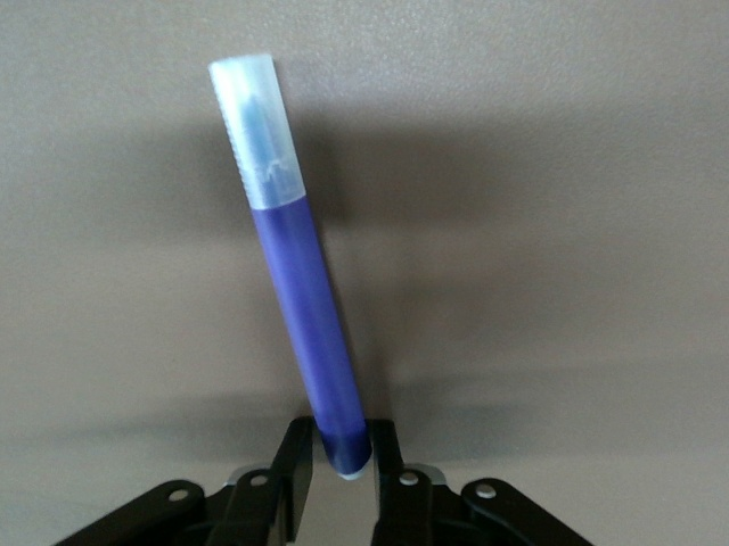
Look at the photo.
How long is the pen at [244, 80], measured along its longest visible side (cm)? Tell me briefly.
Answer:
It comes to about 12.8 centimeters.
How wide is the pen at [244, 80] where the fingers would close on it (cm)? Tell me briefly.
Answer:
I'd put it at 1.5 centimeters.
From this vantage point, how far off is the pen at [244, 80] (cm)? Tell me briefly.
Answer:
10.3 centimeters or so.
